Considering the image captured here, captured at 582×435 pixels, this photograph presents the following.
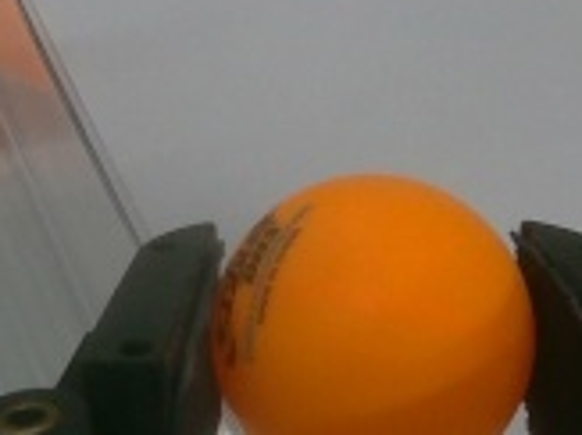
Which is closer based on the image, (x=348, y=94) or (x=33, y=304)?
(x=33, y=304)

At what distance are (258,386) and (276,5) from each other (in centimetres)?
22.9

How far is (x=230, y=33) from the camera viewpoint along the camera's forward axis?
27.4cm

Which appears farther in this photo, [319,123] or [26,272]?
[319,123]

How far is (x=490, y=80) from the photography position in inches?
11.41

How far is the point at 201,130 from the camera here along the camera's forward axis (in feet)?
0.819

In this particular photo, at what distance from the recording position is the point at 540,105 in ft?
0.948

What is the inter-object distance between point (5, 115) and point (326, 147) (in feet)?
0.331

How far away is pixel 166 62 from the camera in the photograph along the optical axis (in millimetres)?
261

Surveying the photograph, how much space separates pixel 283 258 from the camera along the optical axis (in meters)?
0.074

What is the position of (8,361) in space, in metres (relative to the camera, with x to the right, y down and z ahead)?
(-0.072, 0.037, 0.197)

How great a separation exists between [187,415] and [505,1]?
0.278 meters

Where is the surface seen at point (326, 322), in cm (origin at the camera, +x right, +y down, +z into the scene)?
(0.3, 1.0, 7.1)

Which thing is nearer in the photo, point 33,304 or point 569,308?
point 569,308

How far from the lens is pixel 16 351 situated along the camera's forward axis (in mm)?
199

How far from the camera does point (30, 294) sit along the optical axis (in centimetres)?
20.8

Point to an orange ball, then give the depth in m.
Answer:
[369, 333], 0.070 m
